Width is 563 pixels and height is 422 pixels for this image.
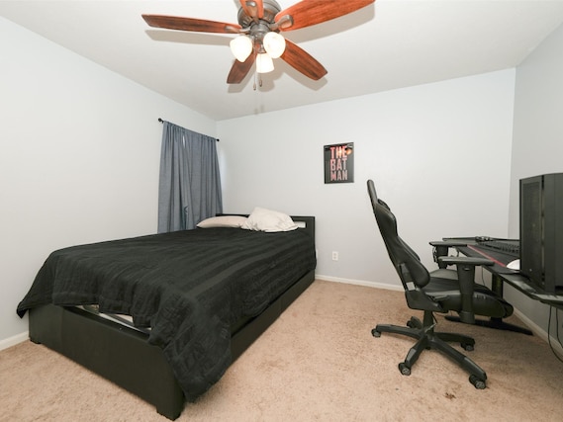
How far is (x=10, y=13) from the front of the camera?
1.70m

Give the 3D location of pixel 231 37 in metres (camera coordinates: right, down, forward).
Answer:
(-0.41, -1.42, 1.90)

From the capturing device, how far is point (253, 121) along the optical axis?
11.8ft

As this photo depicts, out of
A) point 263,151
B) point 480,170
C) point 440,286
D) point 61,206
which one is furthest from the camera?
point 263,151

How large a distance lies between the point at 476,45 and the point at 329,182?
185 centimetres

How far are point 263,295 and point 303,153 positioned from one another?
2.16 meters

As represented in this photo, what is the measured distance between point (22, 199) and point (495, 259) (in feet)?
11.1

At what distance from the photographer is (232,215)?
3.55 metres

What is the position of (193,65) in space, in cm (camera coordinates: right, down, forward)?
(-88, -145, 232)

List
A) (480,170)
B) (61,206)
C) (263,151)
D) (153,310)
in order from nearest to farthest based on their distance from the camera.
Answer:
(153,310) < (61,206) < (480,170) < (263,151)

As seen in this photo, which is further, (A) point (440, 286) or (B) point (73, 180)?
(B) point (73, 180)

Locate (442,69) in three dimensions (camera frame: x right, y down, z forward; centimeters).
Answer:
(165, -145, 235)

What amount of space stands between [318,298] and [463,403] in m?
1.45

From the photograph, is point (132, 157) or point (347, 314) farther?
point (132, 157)

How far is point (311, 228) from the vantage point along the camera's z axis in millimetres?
3139

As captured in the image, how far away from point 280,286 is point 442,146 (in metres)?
2.36

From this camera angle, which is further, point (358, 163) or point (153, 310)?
point (358, 163)

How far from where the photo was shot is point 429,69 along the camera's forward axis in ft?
7.72

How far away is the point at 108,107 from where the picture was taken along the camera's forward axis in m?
2.42

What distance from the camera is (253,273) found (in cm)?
165

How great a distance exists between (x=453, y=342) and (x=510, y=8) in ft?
7.93

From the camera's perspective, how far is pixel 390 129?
2.80 m

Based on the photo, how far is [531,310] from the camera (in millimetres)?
1937
